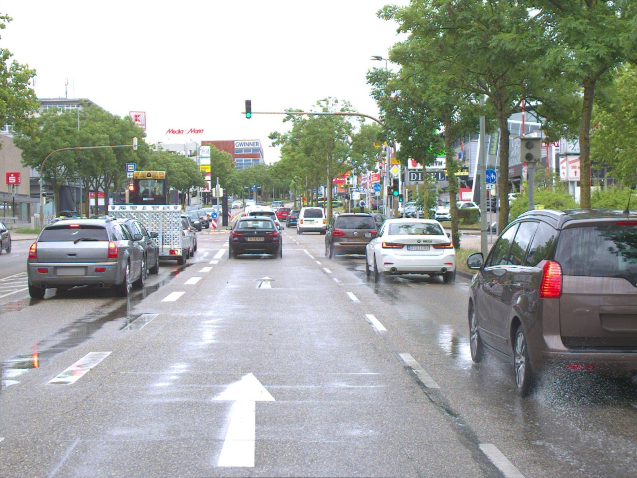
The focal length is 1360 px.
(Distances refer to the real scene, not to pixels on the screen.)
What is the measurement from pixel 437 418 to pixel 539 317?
50.0 inches

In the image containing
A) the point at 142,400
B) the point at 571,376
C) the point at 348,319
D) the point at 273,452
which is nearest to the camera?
the point at 273,452

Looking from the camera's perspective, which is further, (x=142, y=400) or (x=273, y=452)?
(x=142, y=400)

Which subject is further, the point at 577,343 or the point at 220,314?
the point at 220,314

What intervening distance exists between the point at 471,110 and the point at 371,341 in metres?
25.5

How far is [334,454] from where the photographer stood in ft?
29.2

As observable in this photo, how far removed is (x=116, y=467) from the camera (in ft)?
27.7

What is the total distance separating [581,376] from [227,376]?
3.87 m

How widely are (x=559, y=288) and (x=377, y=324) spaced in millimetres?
8505

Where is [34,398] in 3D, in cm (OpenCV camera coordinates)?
(-239, 133, 1141)

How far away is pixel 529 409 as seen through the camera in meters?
11.0

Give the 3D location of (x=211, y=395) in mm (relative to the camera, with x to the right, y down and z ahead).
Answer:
(-916, 1327, 11636)

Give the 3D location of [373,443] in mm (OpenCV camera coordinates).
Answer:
(374, 1389, 9355)

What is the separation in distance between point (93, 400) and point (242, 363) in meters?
3.17

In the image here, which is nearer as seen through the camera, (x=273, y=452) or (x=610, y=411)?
(x=273, y=452)

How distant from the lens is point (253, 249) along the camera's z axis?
46.6 m

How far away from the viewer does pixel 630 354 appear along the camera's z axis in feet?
35.1

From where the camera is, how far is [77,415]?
10.5m

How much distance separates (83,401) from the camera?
1109 cm

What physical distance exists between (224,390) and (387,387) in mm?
1499

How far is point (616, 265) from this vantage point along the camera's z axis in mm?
11237

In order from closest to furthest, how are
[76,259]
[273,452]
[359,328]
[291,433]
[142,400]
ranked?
[273,452]
[291,433]
[142,400]
[359,328]
[76,259]

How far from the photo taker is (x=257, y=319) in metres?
20.0
